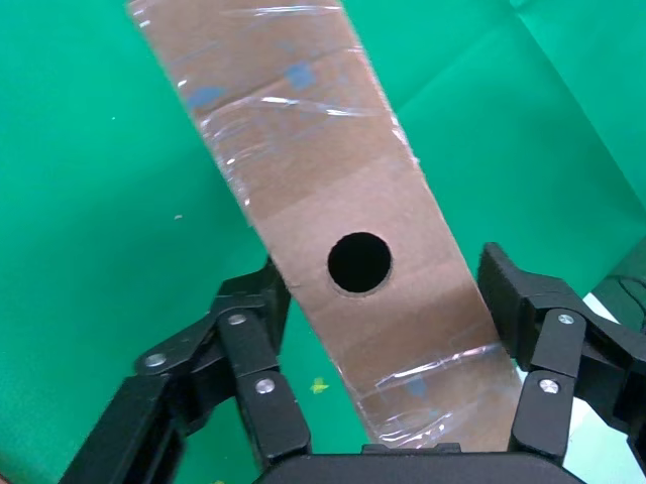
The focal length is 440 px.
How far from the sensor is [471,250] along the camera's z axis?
0.407 meters

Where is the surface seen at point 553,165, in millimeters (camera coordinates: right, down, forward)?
(227, -75, 415)

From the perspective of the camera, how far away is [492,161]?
40.3cm

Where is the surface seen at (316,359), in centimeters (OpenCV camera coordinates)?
(-0.5, 10.3, 38.4)

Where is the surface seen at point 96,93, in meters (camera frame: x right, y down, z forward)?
(-0.169, -0.112, 0.343)

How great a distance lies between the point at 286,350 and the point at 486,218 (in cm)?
22.1

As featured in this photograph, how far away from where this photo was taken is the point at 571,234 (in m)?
0.426

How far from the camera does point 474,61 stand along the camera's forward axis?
39.0 centimetres

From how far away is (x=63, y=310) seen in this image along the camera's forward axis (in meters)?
0.350

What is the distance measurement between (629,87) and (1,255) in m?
0.579

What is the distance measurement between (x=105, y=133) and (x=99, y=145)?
0.40 inches

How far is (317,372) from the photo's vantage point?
15.19 inches

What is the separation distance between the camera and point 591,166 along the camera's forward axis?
0.424 meters

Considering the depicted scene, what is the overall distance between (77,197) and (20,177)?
3.9 centimetres

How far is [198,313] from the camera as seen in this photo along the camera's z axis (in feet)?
1.209

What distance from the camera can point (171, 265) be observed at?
1.188ft

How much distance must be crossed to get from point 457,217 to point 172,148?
9.96 inches

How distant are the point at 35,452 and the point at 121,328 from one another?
4.40 inches
